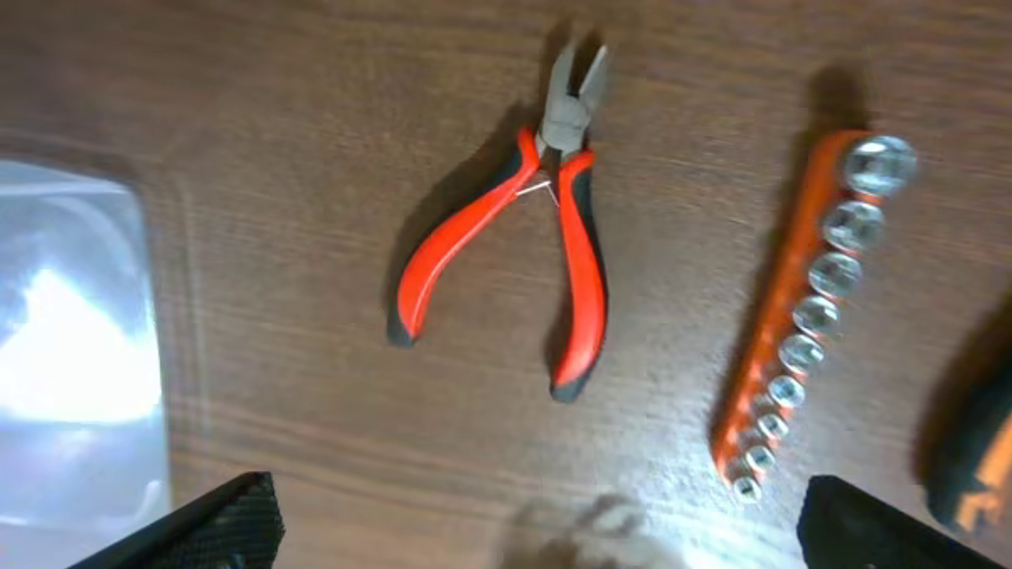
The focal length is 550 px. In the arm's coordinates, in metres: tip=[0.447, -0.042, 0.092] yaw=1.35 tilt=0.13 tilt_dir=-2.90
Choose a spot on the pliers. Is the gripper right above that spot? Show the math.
Pliers: pixel (569, 108)
Spot straight below the gripper: (552, 315)
Gap right in the picture ~ 0.005 m
Gap up in the picture ~ 0.067 m
Picture right, in the arm's axes = (cos(yaw), sin(yaw)) = (cos(1.35), sin(1.35)) = (0.219, 0.976)
Picture up, in the arm's axes = (-sin(yaw), cos(yaw)) = (-0.976, 0.219)
Move = gap right * picture right + gap up * picture up = 0.005 * (0.219, 0.976) + 0.067 * (-0.976, 0.219) = (-0.064, 0.020) m
New position = tip + move = (0.447, -0.042) + (-0.064, 0.020) = (0.383, -0.022) m
Distance to move = sqrt((-0.064)**2 + 0.020**2) = 0.067 m
Lined up (within 0.02 m)? 0.067 >= 0.02, so no
